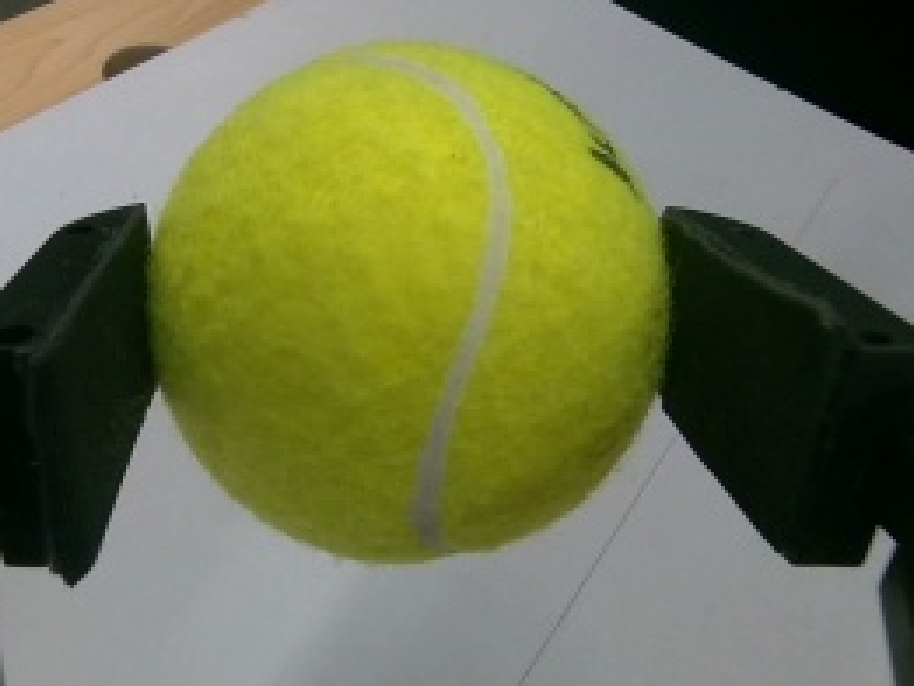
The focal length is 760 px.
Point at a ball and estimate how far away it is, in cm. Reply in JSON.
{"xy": [407, 302], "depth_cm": 6.6}
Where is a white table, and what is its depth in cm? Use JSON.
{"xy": [695, 642], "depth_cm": 23.8}
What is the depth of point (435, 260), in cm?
6.6
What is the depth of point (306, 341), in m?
0.07
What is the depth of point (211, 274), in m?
0.07
